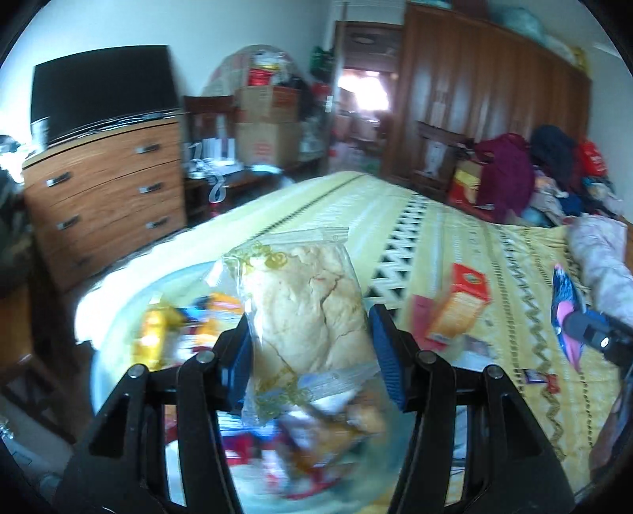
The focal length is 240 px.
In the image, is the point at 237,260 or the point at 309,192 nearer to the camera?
the point at 237,260

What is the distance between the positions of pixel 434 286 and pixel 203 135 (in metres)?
1.532

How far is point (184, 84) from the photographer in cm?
108.3

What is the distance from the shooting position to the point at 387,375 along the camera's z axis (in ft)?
0.253

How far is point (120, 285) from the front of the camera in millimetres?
367

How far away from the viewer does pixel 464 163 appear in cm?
139.5

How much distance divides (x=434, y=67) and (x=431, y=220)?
1583mm

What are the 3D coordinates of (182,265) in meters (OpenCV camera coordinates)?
(-0.276, 0.031, 0.462)

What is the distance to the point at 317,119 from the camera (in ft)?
6.570

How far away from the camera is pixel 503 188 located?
48.05 inches

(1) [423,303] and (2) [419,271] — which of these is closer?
(1) [423,303]

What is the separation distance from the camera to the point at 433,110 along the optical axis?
1592 millimetres

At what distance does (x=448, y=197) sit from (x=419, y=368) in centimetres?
187.0

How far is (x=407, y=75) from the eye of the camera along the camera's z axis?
1.554m

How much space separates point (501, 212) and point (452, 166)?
0.563 meters

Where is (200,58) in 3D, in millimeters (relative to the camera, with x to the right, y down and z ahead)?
(-727, -1250, 1071)

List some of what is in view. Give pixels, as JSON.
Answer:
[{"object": "light blue bowl", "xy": [107, 348]}, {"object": "wooden dresser", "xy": [107, 186]}]
